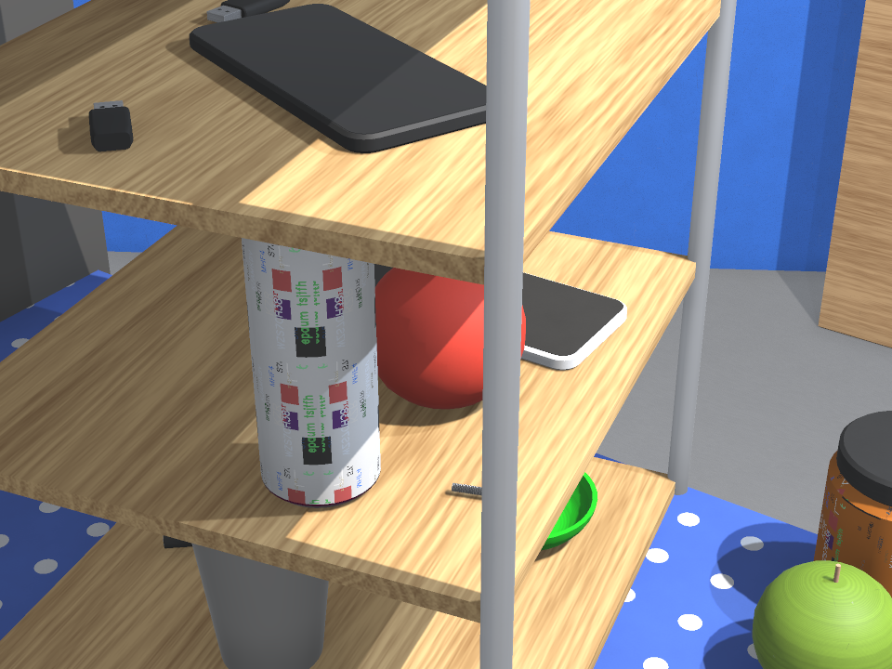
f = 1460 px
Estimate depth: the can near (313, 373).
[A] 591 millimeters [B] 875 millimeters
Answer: A
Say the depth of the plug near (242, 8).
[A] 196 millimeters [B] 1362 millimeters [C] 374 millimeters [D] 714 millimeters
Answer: D
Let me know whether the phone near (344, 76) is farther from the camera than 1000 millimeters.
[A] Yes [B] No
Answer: B
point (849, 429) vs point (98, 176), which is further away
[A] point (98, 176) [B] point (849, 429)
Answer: B
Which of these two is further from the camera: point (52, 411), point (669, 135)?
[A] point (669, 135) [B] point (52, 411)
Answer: A
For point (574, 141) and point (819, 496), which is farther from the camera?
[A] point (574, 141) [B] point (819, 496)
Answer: B
